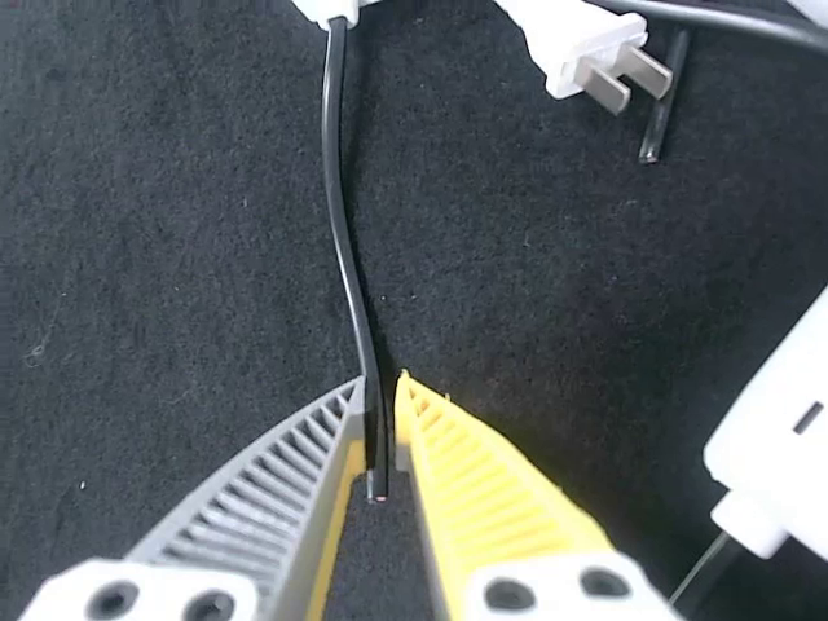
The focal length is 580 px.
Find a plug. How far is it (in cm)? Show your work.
Location: (585, 45)
Edge pixels: (525, 40), (672, 75)
Apparent span = sqrt((672 - 525)**2 + (75 - 40)**2) = 151 px
Real span ~ 2.9 cm
Distance = focal length * real span / apparent span = 580 * 2.9 / 151 = 11.1 cm
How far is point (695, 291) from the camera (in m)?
0.103
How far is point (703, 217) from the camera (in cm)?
10.4
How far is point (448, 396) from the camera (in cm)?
11.7
